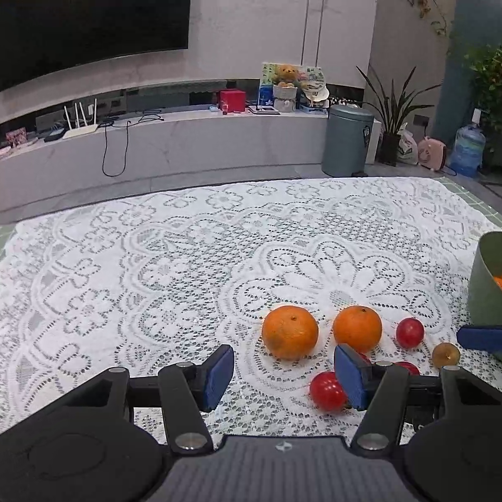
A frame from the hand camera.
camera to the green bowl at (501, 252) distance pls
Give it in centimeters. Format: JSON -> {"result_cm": 33.1}
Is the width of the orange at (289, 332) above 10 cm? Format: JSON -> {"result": false}
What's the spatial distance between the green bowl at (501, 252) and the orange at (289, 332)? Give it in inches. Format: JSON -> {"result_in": 11.9}
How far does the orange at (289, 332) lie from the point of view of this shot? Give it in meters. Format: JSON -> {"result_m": 0.245}
